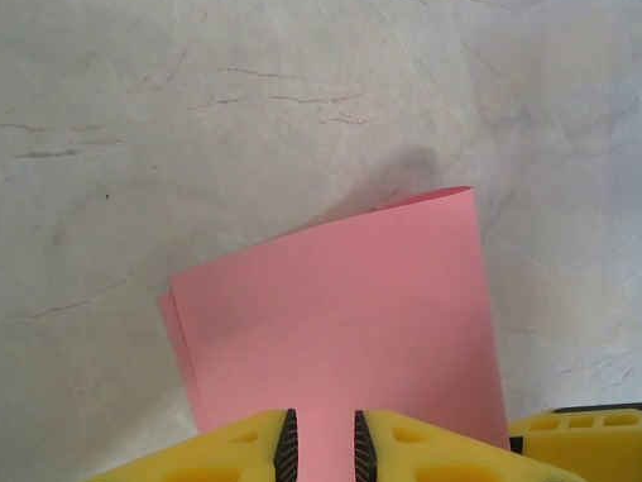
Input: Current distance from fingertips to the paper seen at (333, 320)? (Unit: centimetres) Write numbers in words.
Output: four centimetres
